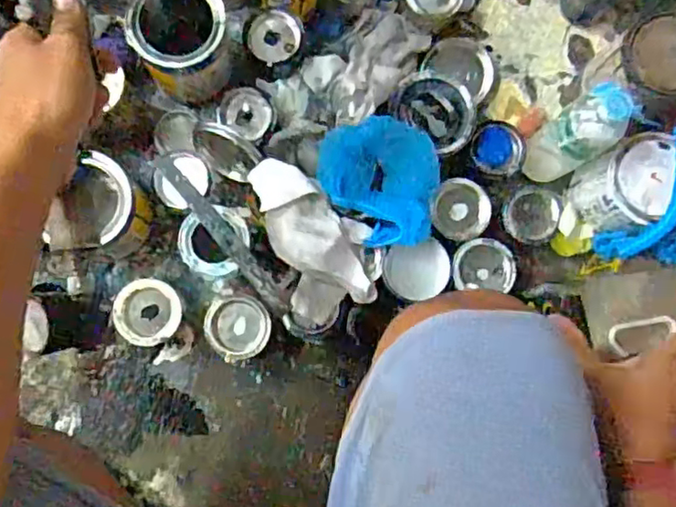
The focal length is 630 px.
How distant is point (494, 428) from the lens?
1.118ft

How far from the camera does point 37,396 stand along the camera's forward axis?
750mm

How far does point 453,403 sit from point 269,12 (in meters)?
0.560

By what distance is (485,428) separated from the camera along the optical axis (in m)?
0.342

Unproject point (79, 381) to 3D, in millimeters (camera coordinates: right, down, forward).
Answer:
(-315, 155, 763)

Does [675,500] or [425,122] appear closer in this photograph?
[675,500]

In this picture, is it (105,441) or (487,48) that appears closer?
(105,441)

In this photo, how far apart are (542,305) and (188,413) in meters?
0.432

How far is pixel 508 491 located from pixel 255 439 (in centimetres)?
48.1

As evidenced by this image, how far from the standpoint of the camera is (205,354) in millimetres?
777

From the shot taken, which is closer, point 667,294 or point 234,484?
point 667,294

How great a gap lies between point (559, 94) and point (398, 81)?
26.3cm

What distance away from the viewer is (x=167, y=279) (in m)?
0.783

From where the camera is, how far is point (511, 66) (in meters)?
0.836

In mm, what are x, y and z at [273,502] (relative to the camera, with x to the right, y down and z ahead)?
(-78, 299, 759)

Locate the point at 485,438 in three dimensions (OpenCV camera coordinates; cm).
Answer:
(7.9, 9.9, 34.2)

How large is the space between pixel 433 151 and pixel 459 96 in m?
0.073

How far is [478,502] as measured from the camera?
343 mm

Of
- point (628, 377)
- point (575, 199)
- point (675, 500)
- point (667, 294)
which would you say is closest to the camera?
point (675, 500)

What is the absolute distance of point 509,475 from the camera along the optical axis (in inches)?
13.32

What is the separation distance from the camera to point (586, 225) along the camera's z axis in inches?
31.44

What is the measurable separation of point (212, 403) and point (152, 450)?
0.091m

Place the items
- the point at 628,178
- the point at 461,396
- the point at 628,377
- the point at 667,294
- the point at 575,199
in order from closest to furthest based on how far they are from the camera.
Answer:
1. the point at 461,396
2. the point at 628,377
3. the point at 667,294
4. the point at 628,178
5. the point at 575,199
